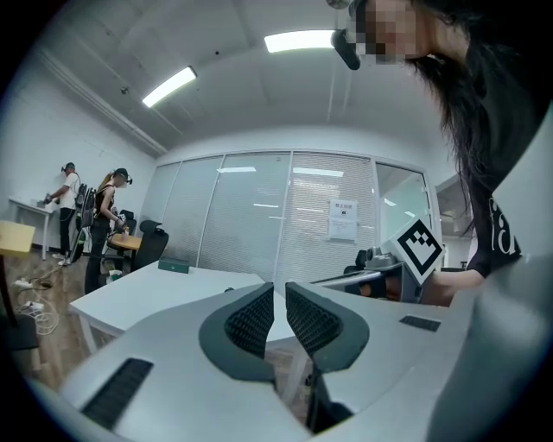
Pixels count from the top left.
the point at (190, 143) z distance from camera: 2.18 meters
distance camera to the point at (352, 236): 1.28 meters
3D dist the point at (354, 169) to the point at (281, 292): 1.70 meters
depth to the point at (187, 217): 1.78 meters
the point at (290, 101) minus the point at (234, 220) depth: 0.28 meters
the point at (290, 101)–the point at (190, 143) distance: 2.14 meters
